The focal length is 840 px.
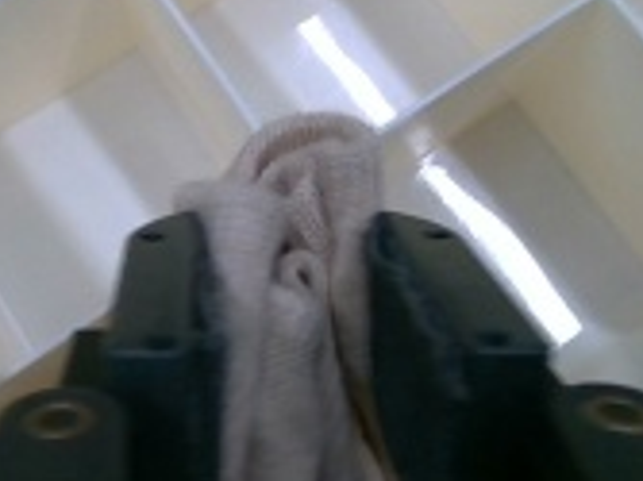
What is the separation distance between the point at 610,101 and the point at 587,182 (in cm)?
2.6

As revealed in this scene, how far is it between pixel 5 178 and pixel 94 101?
26 mm

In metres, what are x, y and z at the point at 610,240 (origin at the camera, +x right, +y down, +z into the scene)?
(0.060, 0.000, 0.185)

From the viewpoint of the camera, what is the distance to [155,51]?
0.551 feet

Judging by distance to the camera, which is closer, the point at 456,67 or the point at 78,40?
the point at 78,40

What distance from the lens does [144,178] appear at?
0.18 m

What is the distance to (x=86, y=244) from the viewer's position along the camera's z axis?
175mm

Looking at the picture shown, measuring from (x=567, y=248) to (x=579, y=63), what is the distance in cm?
4.1

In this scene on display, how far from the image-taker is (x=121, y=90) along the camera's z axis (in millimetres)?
183

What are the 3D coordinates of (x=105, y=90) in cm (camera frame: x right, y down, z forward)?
(-4.8, -3.4, 18.2)

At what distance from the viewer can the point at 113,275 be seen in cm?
17.5

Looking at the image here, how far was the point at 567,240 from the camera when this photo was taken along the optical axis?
0.18 m

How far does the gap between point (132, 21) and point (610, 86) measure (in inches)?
3.69

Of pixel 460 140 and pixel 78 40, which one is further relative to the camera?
pixel 460 140

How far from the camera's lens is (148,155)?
18.0cm

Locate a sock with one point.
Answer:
[294, 398]

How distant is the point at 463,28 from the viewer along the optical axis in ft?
0.63
